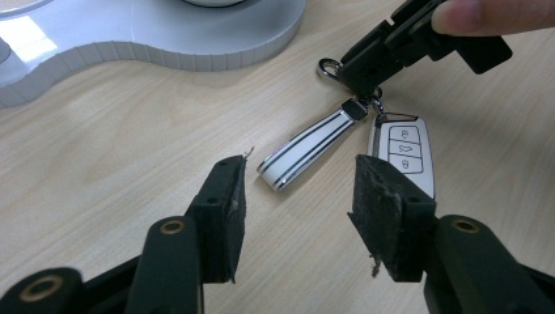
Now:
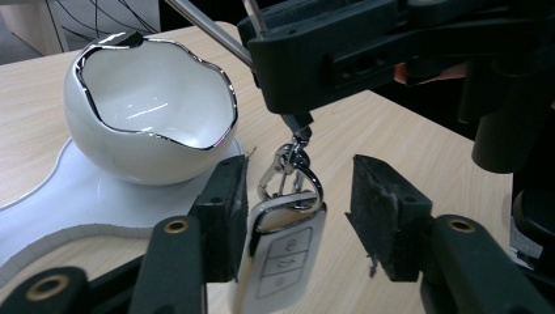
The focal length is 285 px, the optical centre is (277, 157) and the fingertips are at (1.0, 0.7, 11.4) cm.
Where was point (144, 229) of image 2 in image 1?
[187, 57]
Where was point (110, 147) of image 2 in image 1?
out of view
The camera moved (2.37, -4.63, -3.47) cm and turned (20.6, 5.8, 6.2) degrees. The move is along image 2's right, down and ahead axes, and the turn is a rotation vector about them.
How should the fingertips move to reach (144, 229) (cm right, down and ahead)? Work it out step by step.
Match in image 1: (187, 57)
Lens distortion: small
Corrected for the turn = (187, 57) rotated by (-20.6, -5.8, -6.2) degrees = (155, 173)
Shift in y = 173 - 229 = -56 px
Pixels from centre = 173 - 157 = 16 px
Depth = (focal length * move down - pixels from centre * move ahead) / shift = (285 * (-4.63) - 16 * (-3.47)) / (-56) = (-1319.55 - (-55.52)) / (-56) = -1264.03 / (-56) = 22.6 cm
Right of the camera: about -10.6 cm
Down from the camera: about 5.8 cm
Offset = (right, down, depth) - fingertips = (-10.6, 5.8, 22.6) - (1.0, 0.7, 11.4) = (-11.6, 5.1, 11.2) cm
Between the fingers? no
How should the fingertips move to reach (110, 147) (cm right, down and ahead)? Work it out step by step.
Match in image 1: out of view, so can't triangulate
Depth: about 18.8 cm
Right of the camera = (x - centre x) * depth / focal length = (110 - 277) * 18.8 / 285 = -11.0 cm
Down from the camera = (y - centre y) * depth / focal length = (147 - 157) * 18.8 / 285 = -0.7 cm
Offset = (right, down, depth) - fingertips = (-11.0, -0.7, 18.8) - (1.0, 0.7, 11.4) = (-12.0, -1.4, 7.4) cm
Between the fingers? no
